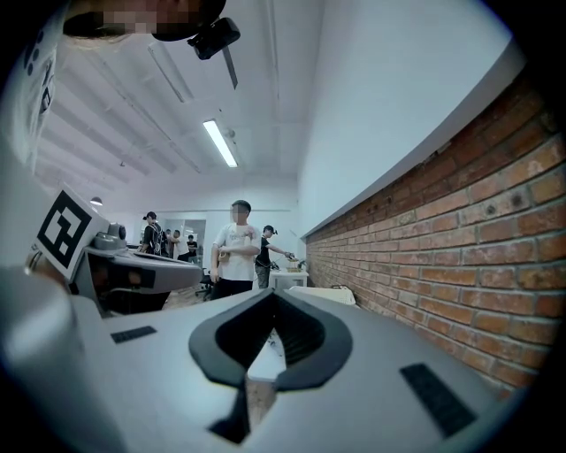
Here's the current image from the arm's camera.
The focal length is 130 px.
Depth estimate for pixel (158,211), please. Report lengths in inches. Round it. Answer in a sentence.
Relative to the camera, pixel (158,211) sits at a depth of 138 in.

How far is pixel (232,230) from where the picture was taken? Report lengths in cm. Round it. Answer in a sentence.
Along the camera's viewing axis, pixel (232,230) is 140 cm out.

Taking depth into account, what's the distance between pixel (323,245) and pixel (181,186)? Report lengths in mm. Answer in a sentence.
The distance separating pixel (323,245) and pixel (181,186) is roughly 4313 mm.

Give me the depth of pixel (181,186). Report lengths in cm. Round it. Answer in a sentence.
Pixel (181,186) sits 358 cm from the camera.

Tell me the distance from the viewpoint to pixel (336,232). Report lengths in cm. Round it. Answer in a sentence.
Pixel (336,232) sits 131 cm from the camera.

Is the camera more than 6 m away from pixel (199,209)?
no

